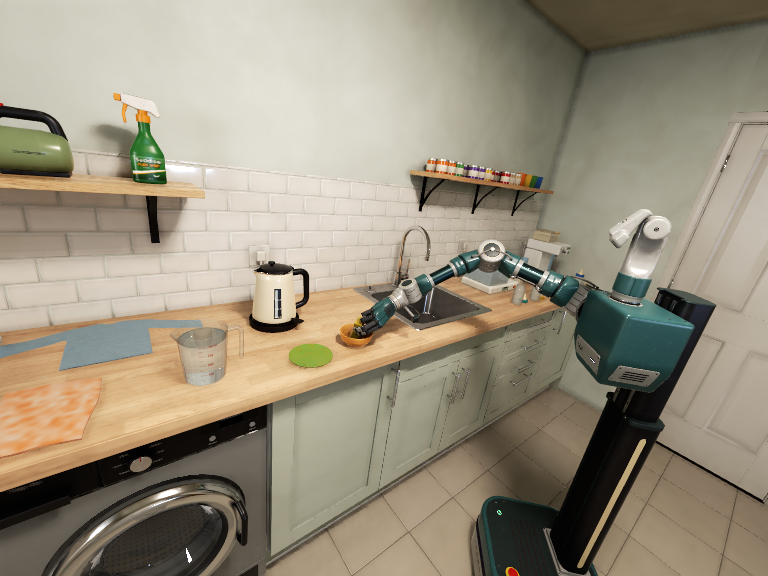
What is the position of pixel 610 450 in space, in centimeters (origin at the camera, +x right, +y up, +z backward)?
(69.8, -50.1, -98.2)

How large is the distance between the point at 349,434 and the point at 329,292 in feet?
2.190

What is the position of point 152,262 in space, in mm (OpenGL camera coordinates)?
(-813, 90, -1119)

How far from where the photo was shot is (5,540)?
663mm

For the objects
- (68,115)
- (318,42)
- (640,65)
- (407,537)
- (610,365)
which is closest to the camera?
(610,365)

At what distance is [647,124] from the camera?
2.042 meters

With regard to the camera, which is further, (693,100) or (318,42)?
(693,100)

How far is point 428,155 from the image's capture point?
171.0 centimetres

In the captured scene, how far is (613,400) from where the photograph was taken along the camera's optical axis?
3.294 feet

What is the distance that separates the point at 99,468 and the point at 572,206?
289.4 cm

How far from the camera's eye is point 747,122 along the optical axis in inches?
67.78

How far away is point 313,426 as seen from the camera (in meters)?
1.066

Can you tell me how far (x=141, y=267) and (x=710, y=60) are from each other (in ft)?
9.927

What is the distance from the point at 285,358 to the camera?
1.005 m

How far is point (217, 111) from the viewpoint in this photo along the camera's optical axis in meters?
1.086

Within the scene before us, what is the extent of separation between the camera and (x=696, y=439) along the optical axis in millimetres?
2037

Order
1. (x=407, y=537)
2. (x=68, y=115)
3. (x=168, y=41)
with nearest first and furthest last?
1. (x=68, y=115)
2. (x=168, y=41)
3. (x=407, y=537)

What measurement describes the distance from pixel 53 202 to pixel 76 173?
0.105 meters

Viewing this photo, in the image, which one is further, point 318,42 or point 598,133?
point 598,133

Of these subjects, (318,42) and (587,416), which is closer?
(318,42)

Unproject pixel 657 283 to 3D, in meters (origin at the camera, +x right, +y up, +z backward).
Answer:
(1.795, 0.030, -2.091)

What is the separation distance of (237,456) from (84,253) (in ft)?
2.605

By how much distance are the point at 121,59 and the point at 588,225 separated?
270.4 cm
